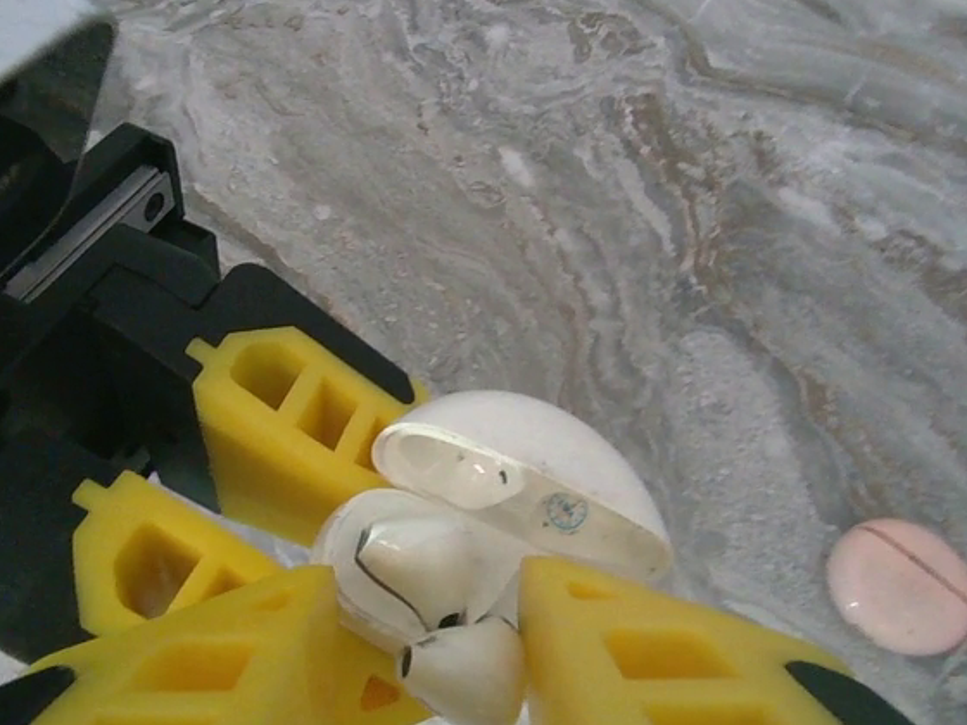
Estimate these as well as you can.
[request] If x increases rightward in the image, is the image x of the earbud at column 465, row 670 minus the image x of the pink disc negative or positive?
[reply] negative
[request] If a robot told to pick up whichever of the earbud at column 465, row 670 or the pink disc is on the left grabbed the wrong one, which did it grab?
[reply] the pink disc
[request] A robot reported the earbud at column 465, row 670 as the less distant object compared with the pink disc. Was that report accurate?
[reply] yes
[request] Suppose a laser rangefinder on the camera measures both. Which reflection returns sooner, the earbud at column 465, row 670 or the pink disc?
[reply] the earbud
